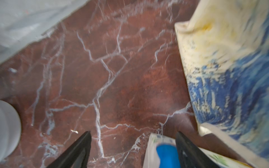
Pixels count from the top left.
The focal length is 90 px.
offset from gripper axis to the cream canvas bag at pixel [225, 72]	right: 9.6cm / up: 5.3cm
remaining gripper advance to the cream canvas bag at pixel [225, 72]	3.0cm
